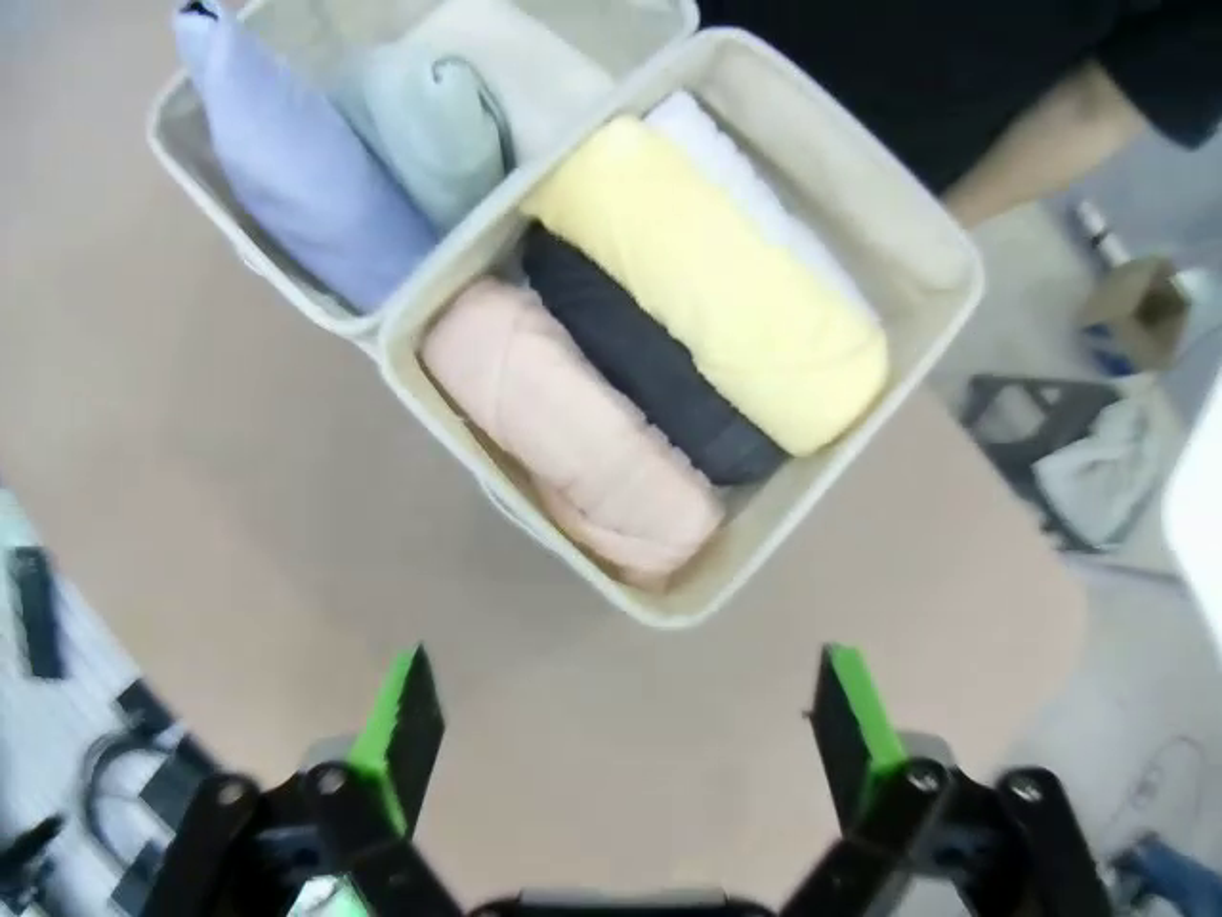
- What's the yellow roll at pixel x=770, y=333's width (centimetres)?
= 7.1
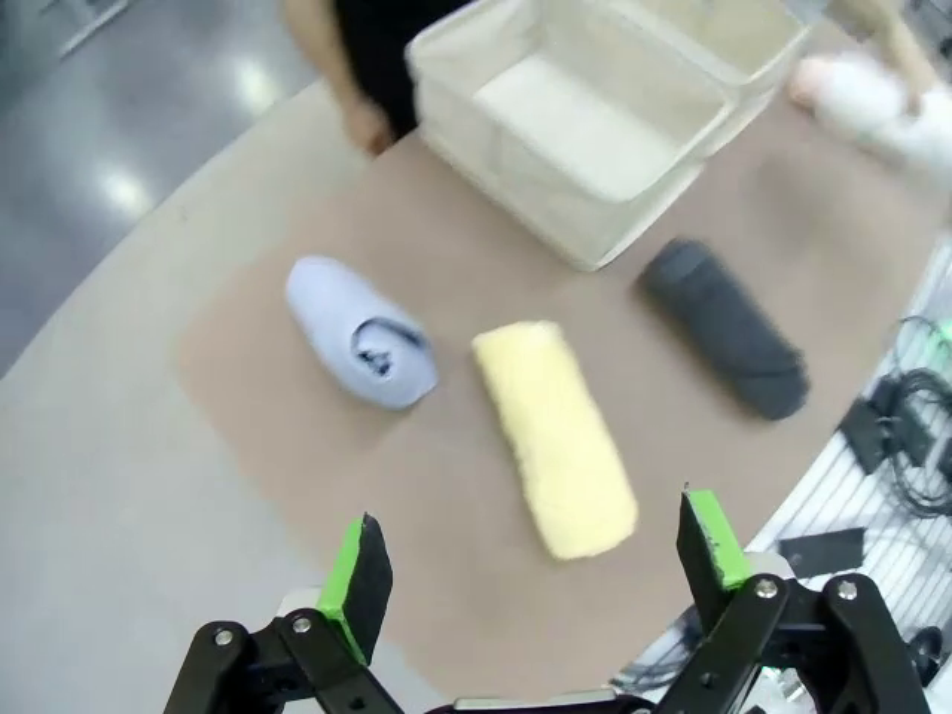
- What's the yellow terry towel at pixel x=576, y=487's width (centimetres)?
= 8.4
